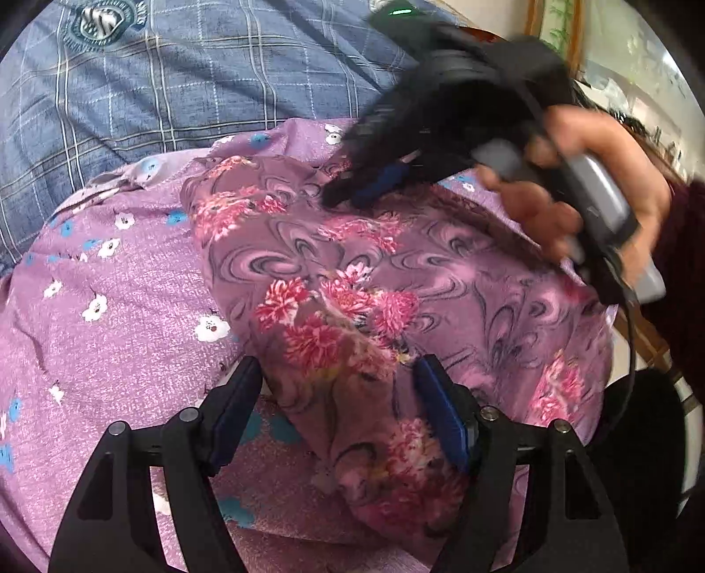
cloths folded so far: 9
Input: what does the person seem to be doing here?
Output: they seem to be handling floral cloth with a hand-held gripper.
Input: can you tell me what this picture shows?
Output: a close-up of a mauve floral cloth on top of a lighter purple flowered one, with blue plaid fabric behind and a hand holding a black gripper device.
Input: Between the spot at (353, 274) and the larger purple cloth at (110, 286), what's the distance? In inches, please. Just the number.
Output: 6.9
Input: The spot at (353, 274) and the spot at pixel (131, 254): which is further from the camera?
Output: spot at pixel (131, 254)
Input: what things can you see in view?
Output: purple patterned cloths, blue plaid fabric, black grippers, a hand
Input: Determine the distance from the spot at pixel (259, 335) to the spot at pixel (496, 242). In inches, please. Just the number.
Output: 6.2
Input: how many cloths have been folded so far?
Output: 9 cloths
